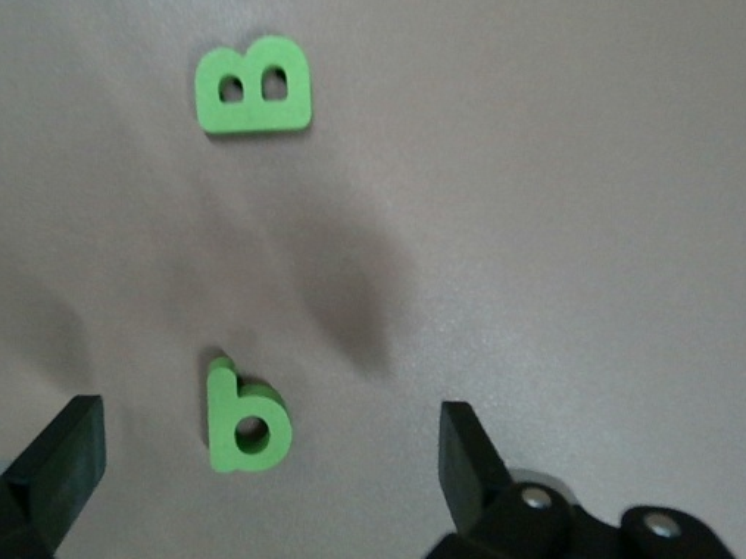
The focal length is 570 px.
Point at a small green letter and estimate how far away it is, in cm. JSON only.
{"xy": [231, 405], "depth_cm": 16.5}
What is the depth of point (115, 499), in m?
0.173
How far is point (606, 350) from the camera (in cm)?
18.0
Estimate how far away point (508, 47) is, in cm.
16.6
